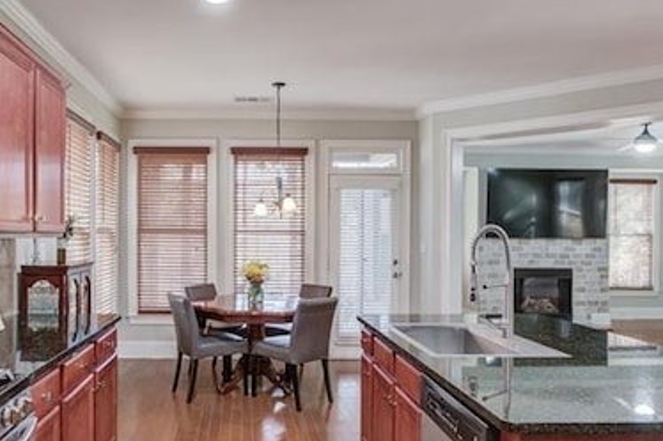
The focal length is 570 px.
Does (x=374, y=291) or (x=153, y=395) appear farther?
(x=374, y=291)

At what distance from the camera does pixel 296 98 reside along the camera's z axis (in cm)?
562

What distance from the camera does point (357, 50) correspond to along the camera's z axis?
13.7 ft

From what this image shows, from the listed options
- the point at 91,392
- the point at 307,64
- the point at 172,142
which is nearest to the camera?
the point at 91,392

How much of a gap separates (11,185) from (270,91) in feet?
10.4

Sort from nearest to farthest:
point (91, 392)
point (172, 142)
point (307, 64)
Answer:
point (91, 392)
point (307, 64)
point (172, 142)

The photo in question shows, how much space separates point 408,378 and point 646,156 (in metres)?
8.47

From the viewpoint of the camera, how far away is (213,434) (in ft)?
12.6

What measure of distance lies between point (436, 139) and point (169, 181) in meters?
2.84

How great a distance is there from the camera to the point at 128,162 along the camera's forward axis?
592cm

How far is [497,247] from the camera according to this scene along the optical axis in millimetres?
8569

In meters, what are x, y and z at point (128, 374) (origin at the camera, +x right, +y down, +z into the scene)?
(-1.96, 1.49, 5.29)

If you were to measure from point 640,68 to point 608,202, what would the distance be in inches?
202

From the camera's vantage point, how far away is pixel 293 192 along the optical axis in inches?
244

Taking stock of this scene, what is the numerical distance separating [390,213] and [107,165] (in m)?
3.05

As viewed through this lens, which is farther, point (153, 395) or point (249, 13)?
point (153, 395)

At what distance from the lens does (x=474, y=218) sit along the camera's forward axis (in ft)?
29.2

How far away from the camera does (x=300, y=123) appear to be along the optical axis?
6.25 meters

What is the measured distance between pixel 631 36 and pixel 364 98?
232cm

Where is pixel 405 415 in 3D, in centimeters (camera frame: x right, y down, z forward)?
(31, 85, 255)

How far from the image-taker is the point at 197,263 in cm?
605

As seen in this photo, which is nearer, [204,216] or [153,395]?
[153,395]

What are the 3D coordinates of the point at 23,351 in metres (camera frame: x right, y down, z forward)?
(-1.26, 0.54, 2.19)
